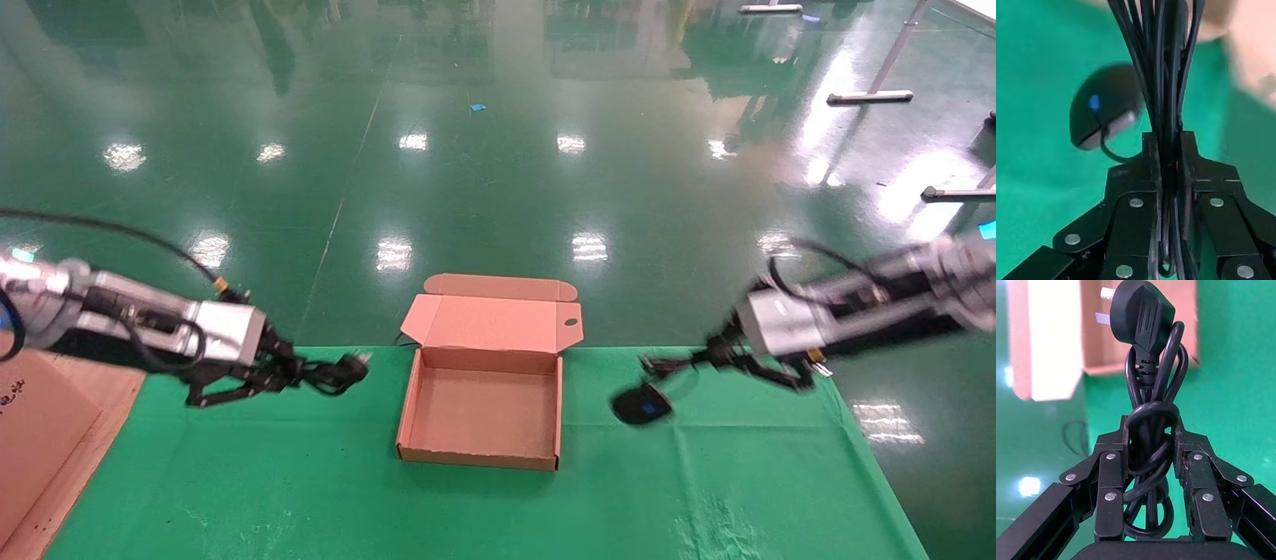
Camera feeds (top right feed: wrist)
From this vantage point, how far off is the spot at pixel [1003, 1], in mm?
About 385 mm from the camera.
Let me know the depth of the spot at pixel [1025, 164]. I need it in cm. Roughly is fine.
That's 40 cm.
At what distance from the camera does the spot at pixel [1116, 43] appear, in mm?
It's 433 mm away.
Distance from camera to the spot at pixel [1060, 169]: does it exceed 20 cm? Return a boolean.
true
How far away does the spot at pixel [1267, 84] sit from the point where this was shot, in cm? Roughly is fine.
Its depth is about 52 cm.
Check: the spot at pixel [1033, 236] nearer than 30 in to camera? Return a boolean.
true
